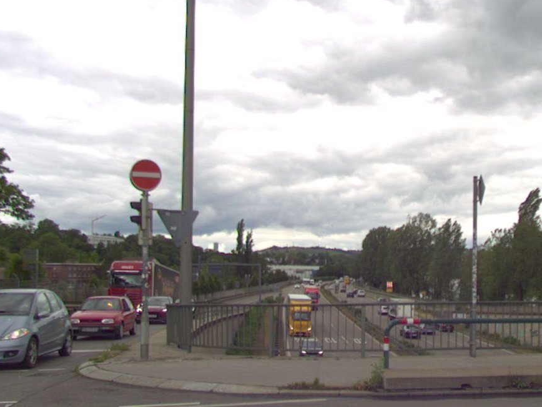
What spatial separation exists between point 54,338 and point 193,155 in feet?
18.1

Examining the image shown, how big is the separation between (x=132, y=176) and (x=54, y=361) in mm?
4912

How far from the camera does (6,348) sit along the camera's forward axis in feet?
40.9

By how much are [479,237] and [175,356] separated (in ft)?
22.3

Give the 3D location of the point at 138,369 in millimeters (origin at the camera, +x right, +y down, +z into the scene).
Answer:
(-2270, 2813, 10898)

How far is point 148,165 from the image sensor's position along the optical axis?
1270 centimetres

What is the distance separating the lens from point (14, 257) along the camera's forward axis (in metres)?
39.9

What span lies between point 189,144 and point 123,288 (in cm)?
2804

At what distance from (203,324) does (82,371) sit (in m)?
2.61

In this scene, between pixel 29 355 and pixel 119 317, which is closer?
pixel 29 355

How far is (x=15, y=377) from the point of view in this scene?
11.5 meters

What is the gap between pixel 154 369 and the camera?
1095 cm

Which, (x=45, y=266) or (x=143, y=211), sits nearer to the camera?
(x=143, y=211)

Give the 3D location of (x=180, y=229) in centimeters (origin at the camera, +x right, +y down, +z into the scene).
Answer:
(-181, 52, 1295)

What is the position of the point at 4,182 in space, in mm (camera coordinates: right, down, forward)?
(-13138, -889, 32696)

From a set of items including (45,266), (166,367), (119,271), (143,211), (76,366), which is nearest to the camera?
(166,367)

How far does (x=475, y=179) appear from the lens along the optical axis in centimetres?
1124

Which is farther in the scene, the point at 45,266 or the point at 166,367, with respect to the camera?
the point at 45,266

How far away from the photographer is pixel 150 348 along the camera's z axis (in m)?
15.8

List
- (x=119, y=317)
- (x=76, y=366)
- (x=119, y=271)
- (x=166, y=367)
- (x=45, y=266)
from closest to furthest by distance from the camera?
(x=166, y=367) → (x=76, y=366) → (x=119, y=317) → (x=45, y=266) → (x=119, y=271)

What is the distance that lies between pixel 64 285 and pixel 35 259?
242 inches

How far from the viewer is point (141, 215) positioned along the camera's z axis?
12.9 m

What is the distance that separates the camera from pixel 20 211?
104 ft
